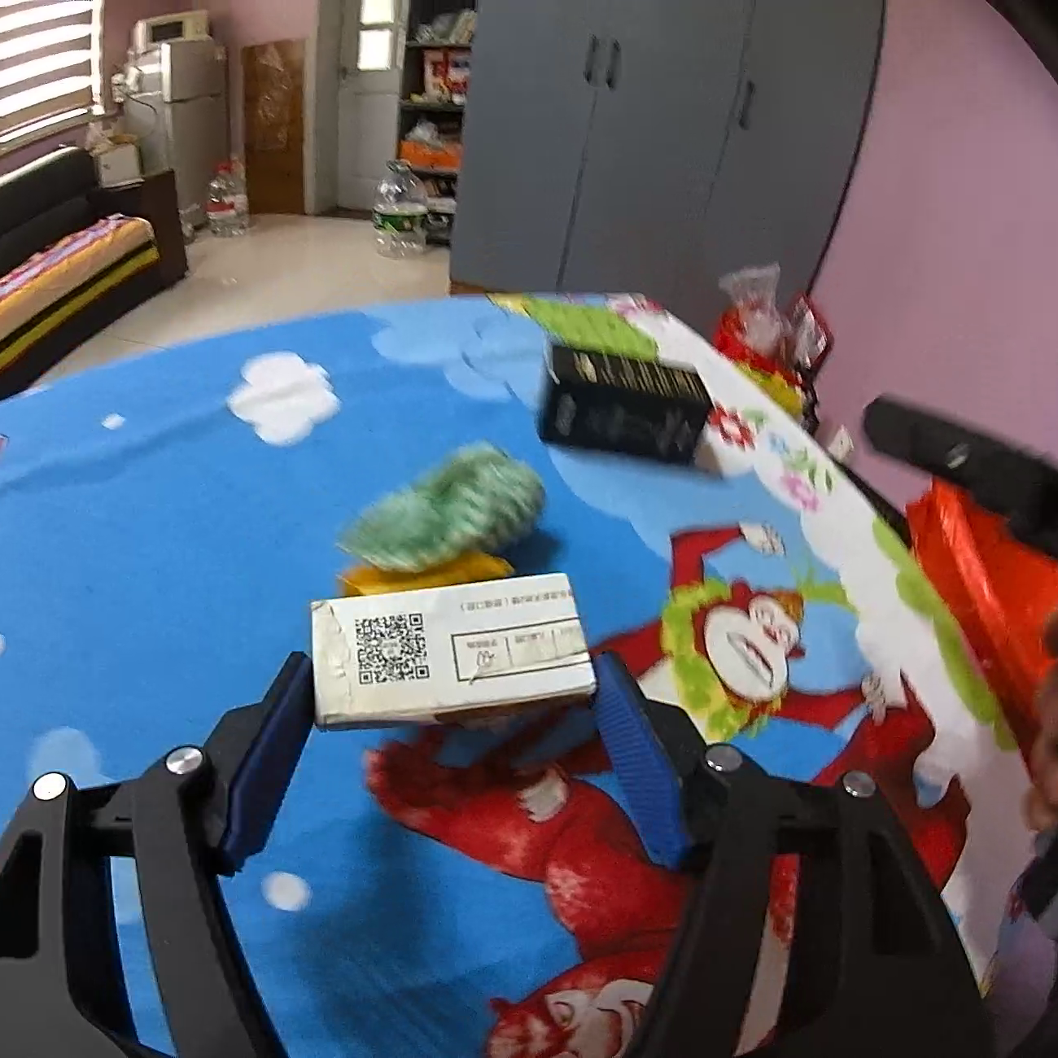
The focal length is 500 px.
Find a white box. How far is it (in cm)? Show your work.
Position in the image: (427, 655)
Edge pixels: (314, 669), (584, 637)
Size in pixels = √((584 − 314)² + (669 − 637)²) = 272 px
Real size ≈ 6.5 cm
Distance = focal length × real size / size in pixels = 500 × 6.5 / 272 = 11.9 cm
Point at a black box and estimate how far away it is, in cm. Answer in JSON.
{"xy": [604, 402], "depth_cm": 22.2}
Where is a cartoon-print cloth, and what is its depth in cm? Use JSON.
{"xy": [93, 567], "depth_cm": 17.6}
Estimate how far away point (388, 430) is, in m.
0.243
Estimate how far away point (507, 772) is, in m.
0.143
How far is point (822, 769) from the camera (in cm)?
14.0
